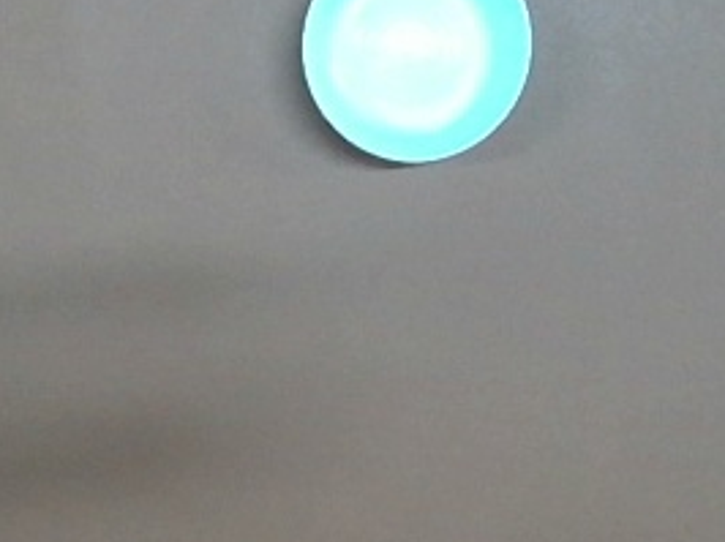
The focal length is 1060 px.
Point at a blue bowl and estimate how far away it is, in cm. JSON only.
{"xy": [415, 23], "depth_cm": 58.6}
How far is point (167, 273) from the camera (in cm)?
62.1
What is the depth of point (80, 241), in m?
0.619
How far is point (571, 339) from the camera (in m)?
0.619
